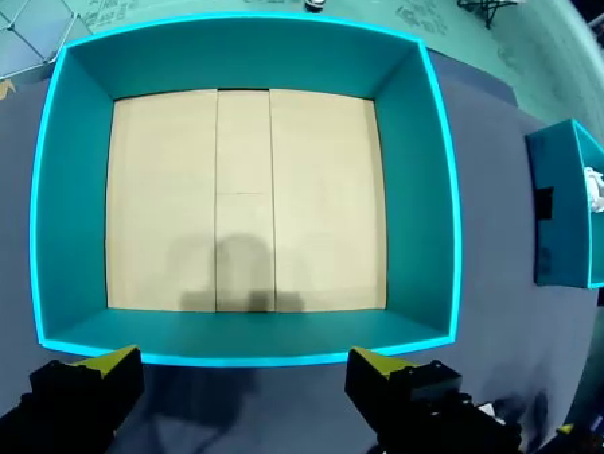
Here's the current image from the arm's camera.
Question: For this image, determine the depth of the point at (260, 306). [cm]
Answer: About 31.7 centimeters

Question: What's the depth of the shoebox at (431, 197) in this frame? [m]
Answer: About 0.258 meters

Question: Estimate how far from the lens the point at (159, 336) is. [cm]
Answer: About 21.2 centimeters

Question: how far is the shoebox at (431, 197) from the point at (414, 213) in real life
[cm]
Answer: About 3.5 centimeters

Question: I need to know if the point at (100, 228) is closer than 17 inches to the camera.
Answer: Yes

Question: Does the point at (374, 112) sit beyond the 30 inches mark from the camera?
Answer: No

